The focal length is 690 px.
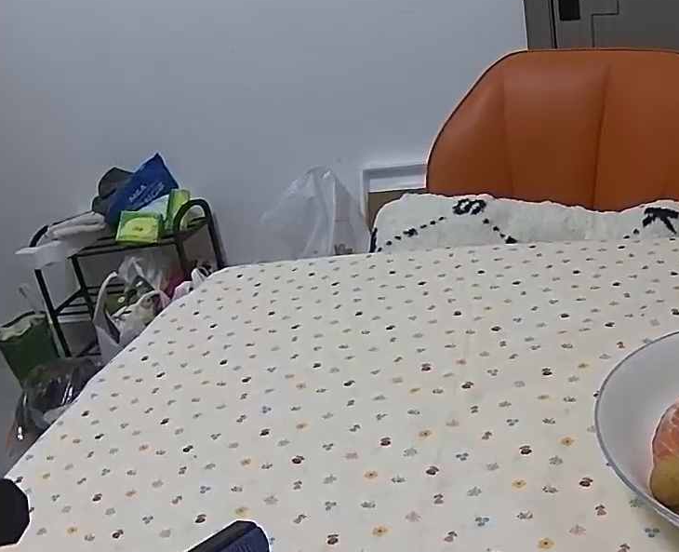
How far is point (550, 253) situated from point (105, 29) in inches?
73.20

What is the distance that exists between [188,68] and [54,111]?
1.813 ft

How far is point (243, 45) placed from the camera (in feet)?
6.367

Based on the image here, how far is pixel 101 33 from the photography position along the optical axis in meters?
2.047

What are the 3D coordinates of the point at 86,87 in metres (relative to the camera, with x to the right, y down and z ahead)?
(-0.852, -0.624, 2.137)

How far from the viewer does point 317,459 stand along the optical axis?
1.382 feet

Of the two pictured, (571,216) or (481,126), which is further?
(481,126)

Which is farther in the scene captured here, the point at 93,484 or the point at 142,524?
the point at 93,484

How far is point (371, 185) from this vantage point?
6.406 ft

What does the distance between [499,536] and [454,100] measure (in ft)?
5.401

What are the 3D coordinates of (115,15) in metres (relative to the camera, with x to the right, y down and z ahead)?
(-0.730, -0.819, 2.010)

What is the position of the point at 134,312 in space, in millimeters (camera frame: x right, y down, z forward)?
(-564, 86, 1848)

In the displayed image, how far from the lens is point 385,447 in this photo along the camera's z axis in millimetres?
416

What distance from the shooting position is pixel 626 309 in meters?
0.512

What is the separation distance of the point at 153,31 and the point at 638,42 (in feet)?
4.564

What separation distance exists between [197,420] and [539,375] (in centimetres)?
24.6

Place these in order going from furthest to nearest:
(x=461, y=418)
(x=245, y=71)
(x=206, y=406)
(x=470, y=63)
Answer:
(x=245, y=71) → (x=470, y=63) → (x=206, y=406) → (x=461, y=418)

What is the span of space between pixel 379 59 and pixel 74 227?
1068 mm

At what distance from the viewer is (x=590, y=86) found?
3.087 ft

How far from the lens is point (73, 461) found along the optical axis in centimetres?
47.6

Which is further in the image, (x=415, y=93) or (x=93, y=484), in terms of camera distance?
(x=415, y=93)

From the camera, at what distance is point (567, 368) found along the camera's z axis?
0.453 metres

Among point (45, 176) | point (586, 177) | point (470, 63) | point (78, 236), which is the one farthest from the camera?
point (45, 176)
